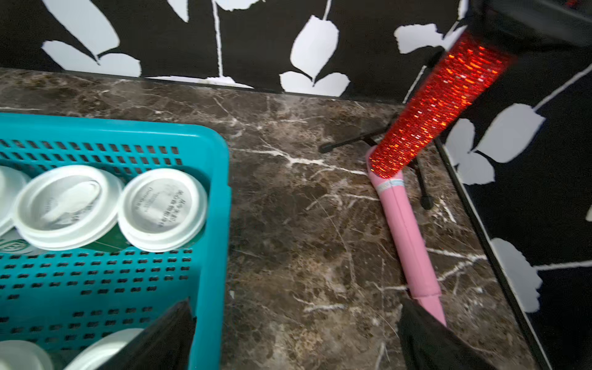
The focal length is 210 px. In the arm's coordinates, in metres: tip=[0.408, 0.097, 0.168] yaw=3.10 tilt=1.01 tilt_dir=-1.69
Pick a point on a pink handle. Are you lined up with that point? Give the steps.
Pink handle: at (420, 275)
Spot straight below the gripper: (277, 317)
Offset right in the image ≈ 0.167 m
Offset up in the image ≈ 0.042 m
Image right, in the arm's axes = (cos(yaw), sin(yaw)) = (cos(3.10), sin(3.10)) = (-0.999, 0.042)
Image up, in the arm's axes = (-sin(yaw), cos(yaw)) = (-0.042, -0.999)
Move = offset right × image right + offset up × image up = 0.167 × (-0.999, 0.042) + 0.042 × (-0.042, -0.999) = (-0.169, -0.035) m
Goal = tip + move = (0.408, 0.097) + (-0.169, -0.035) = (0.239, 0.062) m
Length of the move = √((-0.169)² + (-0.035)²) = 0.173 m
Lined up (within 0.02 m)? 0.173 ≥ 0.02, so no
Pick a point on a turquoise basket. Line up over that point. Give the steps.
Turquoise basket: at (77, 294)
Spot straight below the gripper: (277, 317)
Offset right in the image ≈ -0.205 m
Offset up in the image ≈ 0.016 m
Image right, in the arm's axes = (cos(yaw), sin(yaw)) = (cos(3.10), sin(3.10)) = (-0.999, 0.042)
Image up, in the arm's axes = (-sin(yaw), cos(yaw)) = (-0.042, -0.999)
Move = offset right × image right + offset up × image up = -0.205 × (-0.999, 0.042) + 0.016 × (-0.042, -0.999) = (0.204, -0.025) m
Goal = tip + move = (0.408, 0.097) + (0.204, -0.025) = (0.612, 0.072) m
Length of the move = √(0.204² + (-0.025)²) = 0.206 m
Already lined up (within 0.02 m)? 0.206 ≥ 0.02, so no
